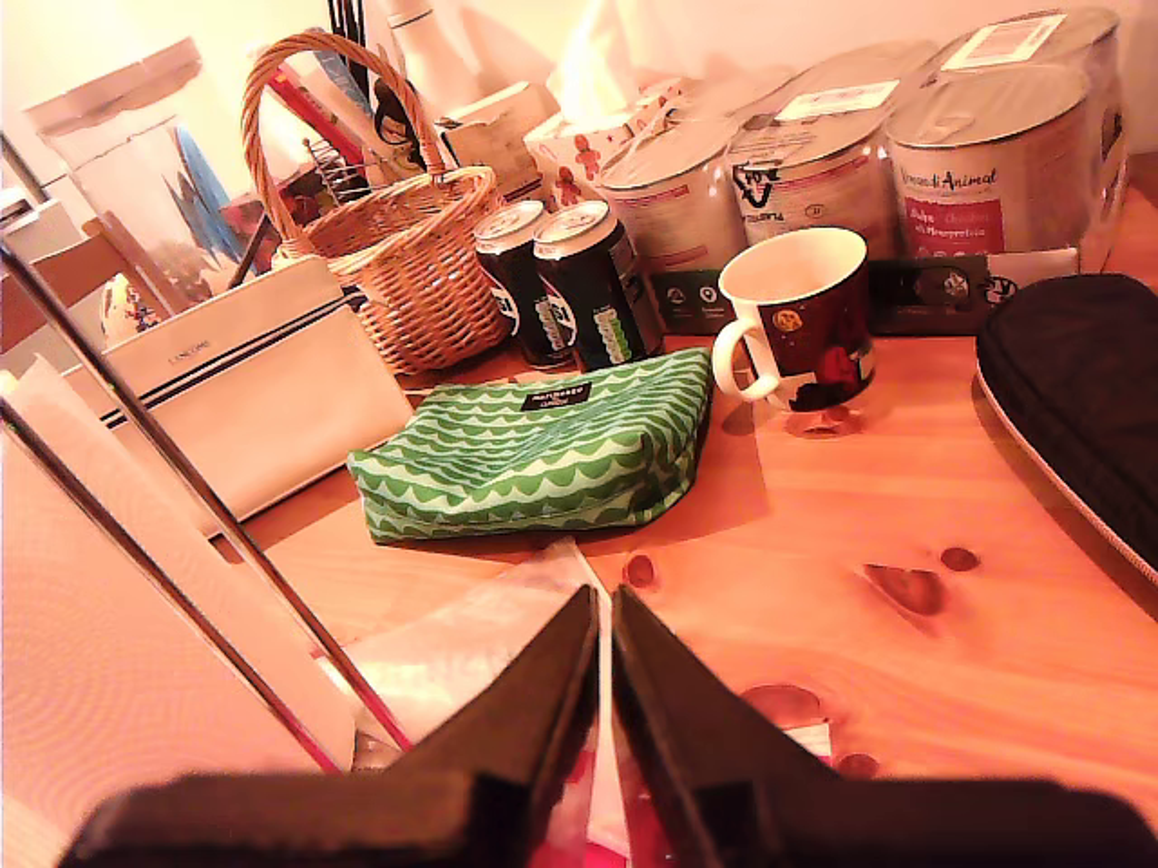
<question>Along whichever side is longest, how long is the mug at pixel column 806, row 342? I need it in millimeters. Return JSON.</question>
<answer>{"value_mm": 106}</answer>
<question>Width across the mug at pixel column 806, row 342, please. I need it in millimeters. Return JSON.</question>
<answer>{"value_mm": 73}</answer>
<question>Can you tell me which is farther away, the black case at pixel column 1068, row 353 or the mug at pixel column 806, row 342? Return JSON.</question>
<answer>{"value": "mug"}</answer>
